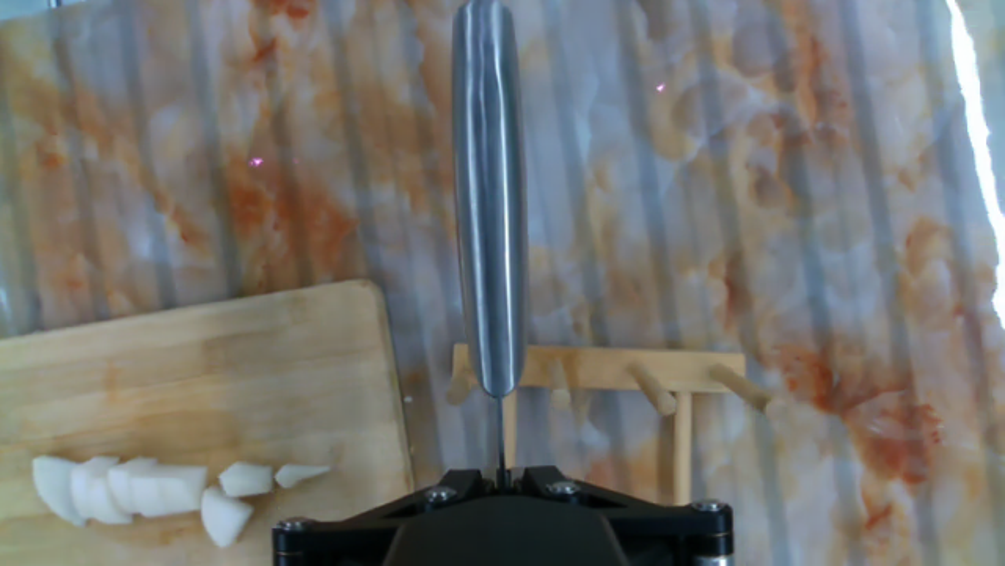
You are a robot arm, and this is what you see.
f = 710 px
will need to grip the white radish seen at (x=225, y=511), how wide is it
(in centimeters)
2.4 centimeters.
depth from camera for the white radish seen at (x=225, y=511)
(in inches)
14.8 inches.
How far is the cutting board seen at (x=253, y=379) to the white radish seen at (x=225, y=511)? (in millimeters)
70 millimeters.
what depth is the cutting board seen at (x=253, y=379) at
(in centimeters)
39.2 centimeters.
